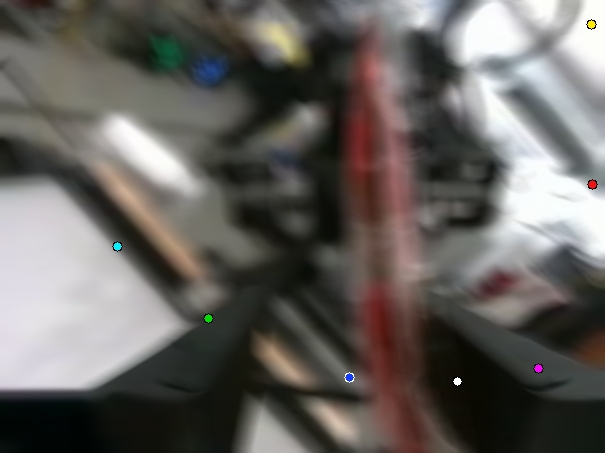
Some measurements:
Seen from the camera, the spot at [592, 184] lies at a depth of 3.842 metres.
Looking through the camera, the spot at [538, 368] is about 0.063 metres away.
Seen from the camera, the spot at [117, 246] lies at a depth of 0.690 metres.
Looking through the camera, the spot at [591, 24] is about 3.205 metres away.
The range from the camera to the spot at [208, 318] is 0.083 metres.
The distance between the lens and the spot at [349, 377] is 1.028 metres.
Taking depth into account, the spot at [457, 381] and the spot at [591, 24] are 4.085 metres apart.
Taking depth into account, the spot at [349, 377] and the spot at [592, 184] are 3.837 metres apart.
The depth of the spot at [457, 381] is 0.082 metres.
